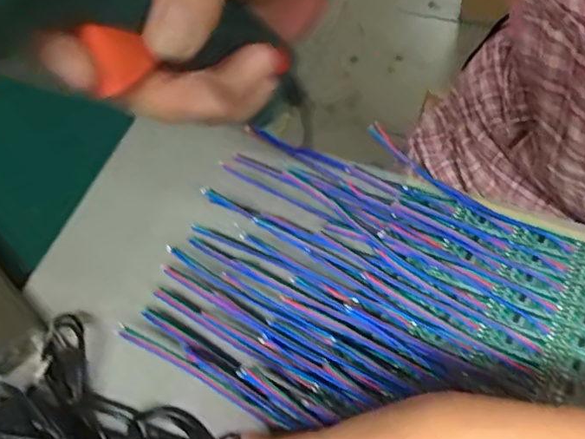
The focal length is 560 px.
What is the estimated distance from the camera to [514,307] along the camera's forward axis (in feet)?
0.90

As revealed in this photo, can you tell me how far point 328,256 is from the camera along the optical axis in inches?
11.63

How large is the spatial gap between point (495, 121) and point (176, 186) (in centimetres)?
22.4

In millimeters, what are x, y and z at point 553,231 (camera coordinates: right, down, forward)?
(143, 6, 294)

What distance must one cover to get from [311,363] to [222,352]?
0.149 feet

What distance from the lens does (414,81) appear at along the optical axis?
137.3 cm

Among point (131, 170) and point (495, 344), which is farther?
point (131, 170)

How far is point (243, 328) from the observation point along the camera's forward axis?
11.30 inches

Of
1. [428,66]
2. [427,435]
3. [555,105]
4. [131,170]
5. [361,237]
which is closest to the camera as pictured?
[427,435]

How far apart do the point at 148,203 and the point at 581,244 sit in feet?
0.80

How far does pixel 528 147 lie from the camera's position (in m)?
0.33

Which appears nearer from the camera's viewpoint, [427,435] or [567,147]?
[427,435]

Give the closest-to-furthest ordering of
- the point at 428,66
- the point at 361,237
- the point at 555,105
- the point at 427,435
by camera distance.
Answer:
1. the point at 427,435
2. the point at 555,105
3. the point at 361,237
4. the point at 428,66

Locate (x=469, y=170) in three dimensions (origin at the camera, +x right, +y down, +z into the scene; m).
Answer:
(0.134, -0.037, 0.413)

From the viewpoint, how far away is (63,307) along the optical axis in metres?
0.31

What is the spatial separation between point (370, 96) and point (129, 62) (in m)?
1.17

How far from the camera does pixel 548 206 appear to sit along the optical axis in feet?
1.16

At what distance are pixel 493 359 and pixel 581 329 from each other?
0.05 meters

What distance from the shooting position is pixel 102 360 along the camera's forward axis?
11.73 inches

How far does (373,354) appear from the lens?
27.4cm

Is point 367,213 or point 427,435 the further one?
point 367,213

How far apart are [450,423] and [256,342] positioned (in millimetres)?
126

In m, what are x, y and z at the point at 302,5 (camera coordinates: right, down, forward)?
(0.005, -0.097, 0.256)
